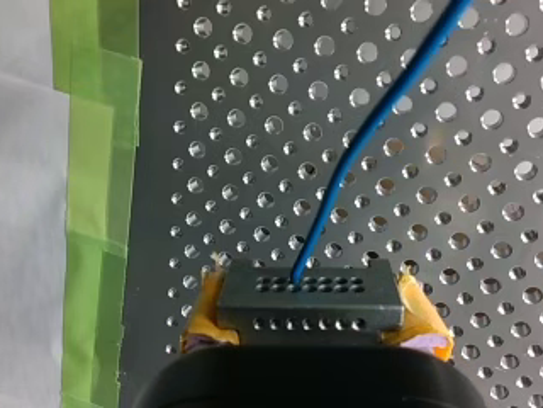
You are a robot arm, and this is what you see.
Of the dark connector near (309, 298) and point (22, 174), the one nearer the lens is the dark connector near (309, 298).
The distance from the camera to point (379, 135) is 9.5 inches.
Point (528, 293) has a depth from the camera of 9.8 inches.
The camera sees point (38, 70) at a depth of 11.2 inches.
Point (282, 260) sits 11.0 inches from the camera.
